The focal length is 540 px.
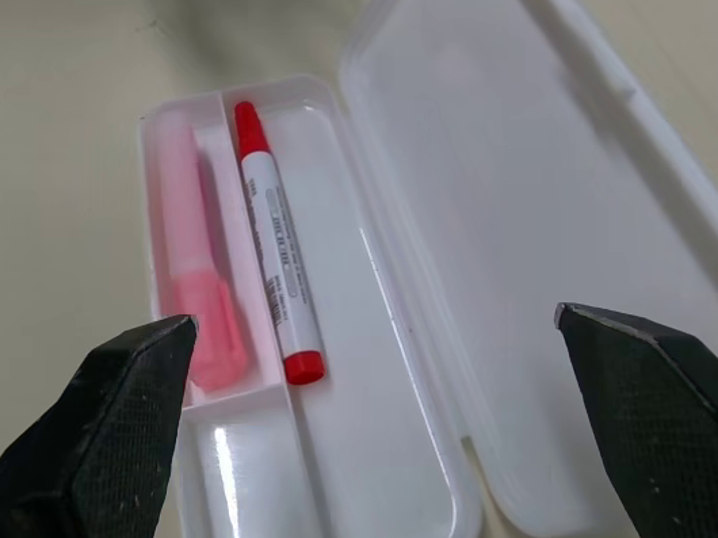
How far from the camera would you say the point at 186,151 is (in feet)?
0.723

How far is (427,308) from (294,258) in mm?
53

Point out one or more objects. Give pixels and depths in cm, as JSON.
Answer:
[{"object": "red marker", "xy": [272, 237], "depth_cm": 20.7}, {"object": "pink highlighter", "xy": [194, 285], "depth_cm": 18.9}]

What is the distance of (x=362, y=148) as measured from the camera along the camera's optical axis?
0.228 meters

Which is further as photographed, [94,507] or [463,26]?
[463,26]

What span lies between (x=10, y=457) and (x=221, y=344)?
0.120 meters

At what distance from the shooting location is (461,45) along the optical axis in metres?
0.183

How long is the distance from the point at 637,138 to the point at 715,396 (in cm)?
8.4

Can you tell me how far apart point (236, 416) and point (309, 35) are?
184mm

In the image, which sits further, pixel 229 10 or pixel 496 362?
pixel 229 10

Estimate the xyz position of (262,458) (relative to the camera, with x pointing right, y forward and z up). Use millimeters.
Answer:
(-31, 170, -61)

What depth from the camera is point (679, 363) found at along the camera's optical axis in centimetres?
7.3

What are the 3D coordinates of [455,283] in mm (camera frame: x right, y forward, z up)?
(34, 189, -5)

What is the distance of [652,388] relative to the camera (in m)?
0.076

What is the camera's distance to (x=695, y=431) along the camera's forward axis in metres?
0.068

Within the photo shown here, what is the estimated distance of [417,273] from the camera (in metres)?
0.200

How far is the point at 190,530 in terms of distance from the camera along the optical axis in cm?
16.0
